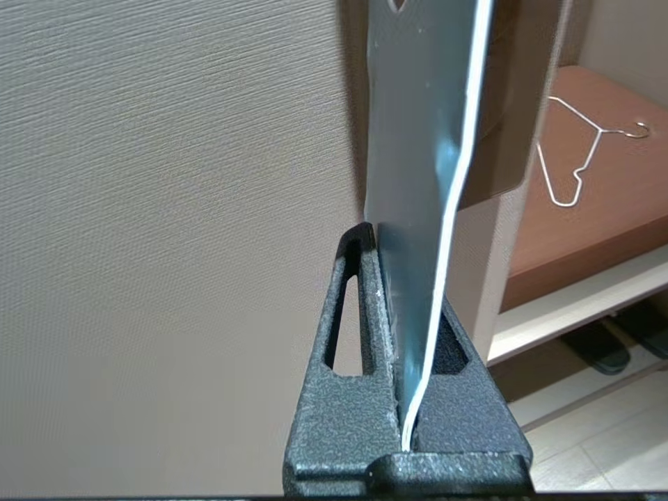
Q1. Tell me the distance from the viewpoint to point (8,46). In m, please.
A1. 0.118 m

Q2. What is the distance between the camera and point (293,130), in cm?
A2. 16.5 cm

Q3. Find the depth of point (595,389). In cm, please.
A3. 92.6 cm

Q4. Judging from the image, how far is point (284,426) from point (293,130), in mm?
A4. 210 mm

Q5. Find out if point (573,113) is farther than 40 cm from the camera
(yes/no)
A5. yes

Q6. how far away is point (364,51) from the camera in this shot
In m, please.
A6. 0.157 m

